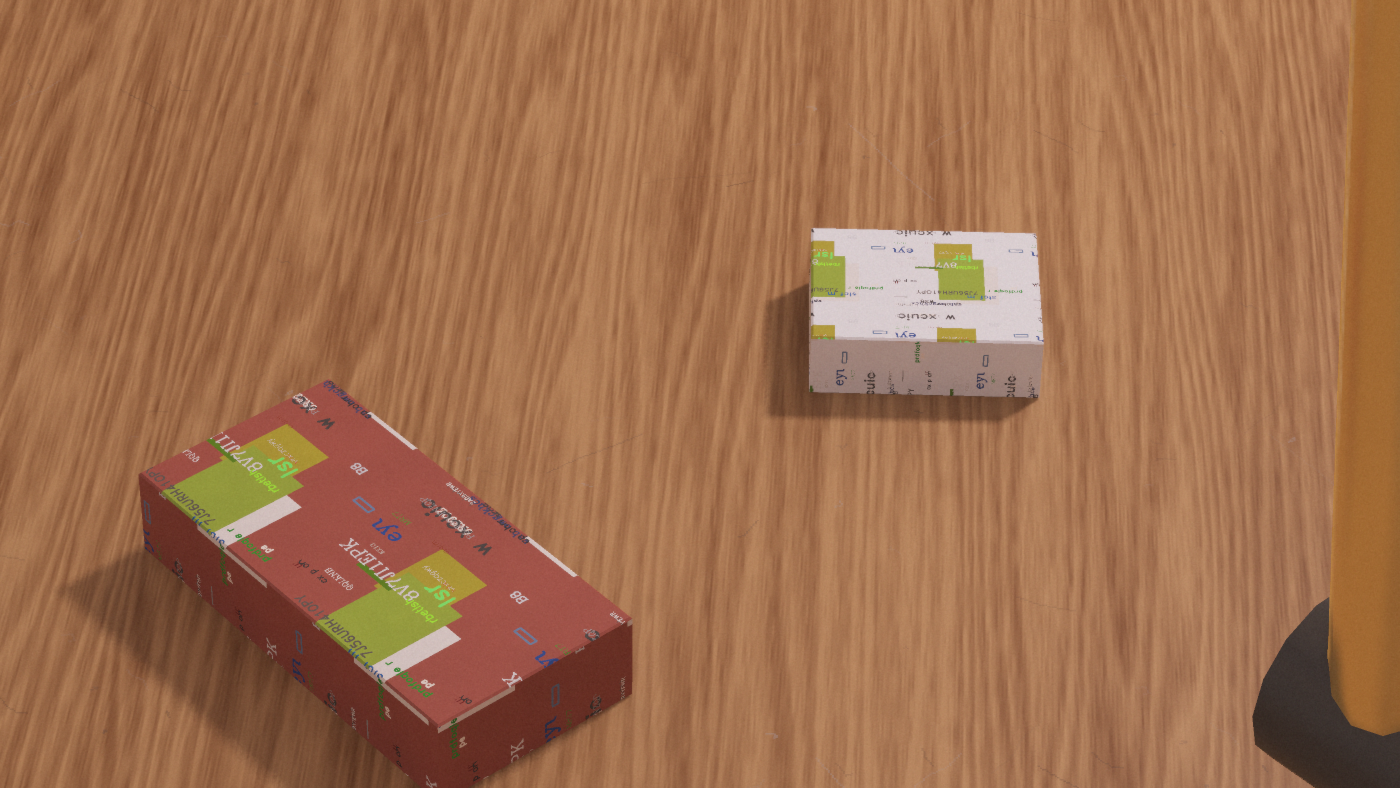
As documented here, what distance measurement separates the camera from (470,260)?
5.674 feet

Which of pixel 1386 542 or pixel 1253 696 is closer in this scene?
pixel 1386 542

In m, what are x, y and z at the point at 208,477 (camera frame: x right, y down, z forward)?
(-0.180, 0.031, 1.562)

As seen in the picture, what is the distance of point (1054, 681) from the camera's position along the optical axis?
5.046 ft

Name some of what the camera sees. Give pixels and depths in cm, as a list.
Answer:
- box (924,313): 166.1 cm

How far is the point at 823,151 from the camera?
5.880 feet

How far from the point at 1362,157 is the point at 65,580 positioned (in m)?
0.63

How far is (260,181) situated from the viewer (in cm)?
177.0

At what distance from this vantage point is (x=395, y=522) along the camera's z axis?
1.54 metres

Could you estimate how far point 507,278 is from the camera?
1.72 meters

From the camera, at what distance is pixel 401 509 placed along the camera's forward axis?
1.55 metres

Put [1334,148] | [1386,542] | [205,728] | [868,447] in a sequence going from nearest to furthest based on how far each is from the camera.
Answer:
[1386,542] < [205,728] < [868,447] < [1334,148]

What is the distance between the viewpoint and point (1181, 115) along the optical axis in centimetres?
181.6

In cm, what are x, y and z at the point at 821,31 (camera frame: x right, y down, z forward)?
(5.3, -15.8, 186.2)

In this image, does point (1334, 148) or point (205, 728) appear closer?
point (205, 728)

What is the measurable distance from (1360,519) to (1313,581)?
1.279 feet

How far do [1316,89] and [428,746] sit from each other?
568 mm

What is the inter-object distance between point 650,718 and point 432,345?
23.1 cm
